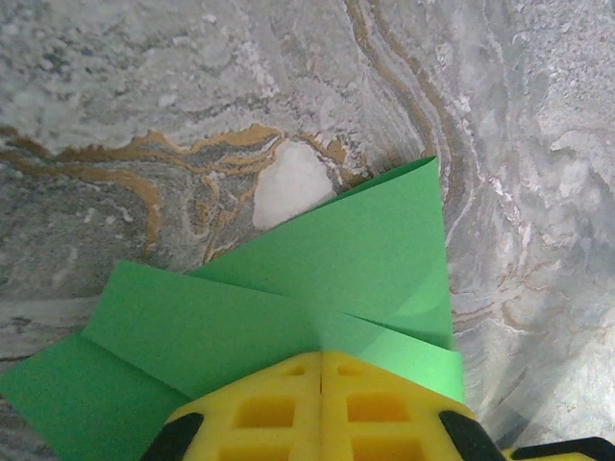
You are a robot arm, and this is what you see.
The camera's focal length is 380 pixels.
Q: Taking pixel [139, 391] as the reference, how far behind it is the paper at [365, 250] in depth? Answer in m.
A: 0.023m.
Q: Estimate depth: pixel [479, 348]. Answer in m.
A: 0.140m.
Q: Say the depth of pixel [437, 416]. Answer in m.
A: 0.062m.
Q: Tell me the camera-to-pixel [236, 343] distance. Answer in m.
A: 0.076m.
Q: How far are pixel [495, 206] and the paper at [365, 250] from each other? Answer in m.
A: 0.060m.
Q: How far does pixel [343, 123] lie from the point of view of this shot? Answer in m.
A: 0.082m.
